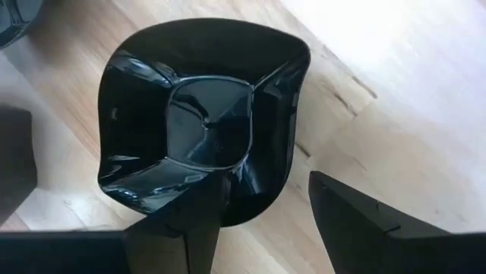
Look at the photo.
Q: Fingertips to the glossy black plate near (203,75): how far?
[1] 0.113 meters
[2] 0.054 meters
[3] 0.026 meters
A: 2
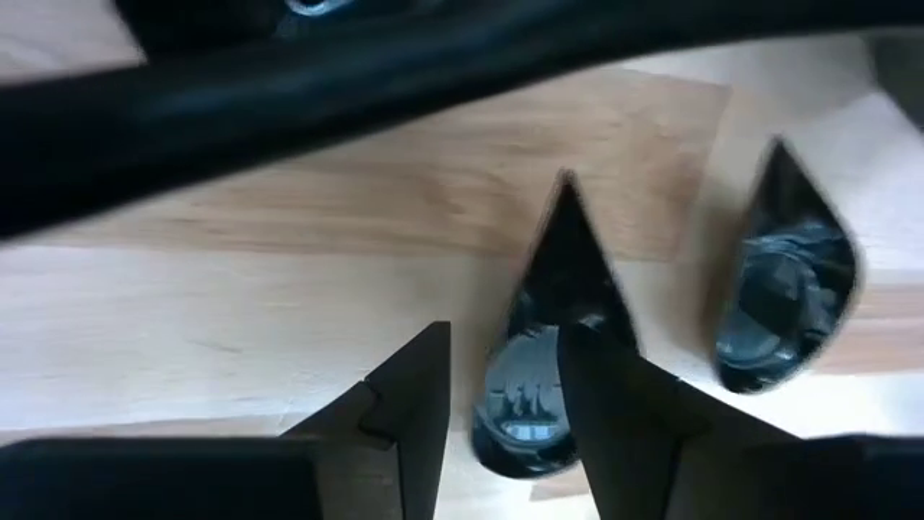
Q: Fingertips to the slim black teardrop plate near (566,298): how far?
A: 0.018 meters
